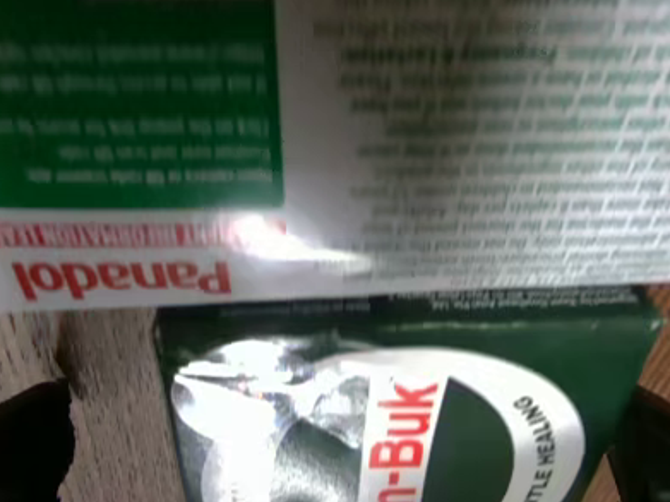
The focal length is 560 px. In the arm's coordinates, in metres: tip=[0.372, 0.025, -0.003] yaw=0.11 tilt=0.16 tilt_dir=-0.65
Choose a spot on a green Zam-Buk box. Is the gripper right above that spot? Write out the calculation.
Green Zam-Buk box: at (400, 408)
Where the gripper would land: (335, 411)
Offset right in the picture ~ 0.008 m
Offset up in the picture ~ 0.015 m
Picture right, in the arm's axes = (cos(yaw), sin(yaw)) = (cos(0.11), sin(0.11)) = (0.994, 0.110)
Picture up, in the arm's axes = (-sin(yaw), cos(yaw)) = (-0.110, 0.994)
Move = offset right * picture right + offset up * picture up = 0.008 * (0.994, 0.110) + 0.015 * (-0.110, 0.994) = (0.006, 0.016) m
New position = tip + move = (0.372, 0.025) + (0.006, 0.016) = (0.378, 0.041) m
Distance to move = sqrt(0.006**2 + 0.016**2) = 0.017 m
Lined up (within 0.02 m)? 0.017 < 0.02, so yes
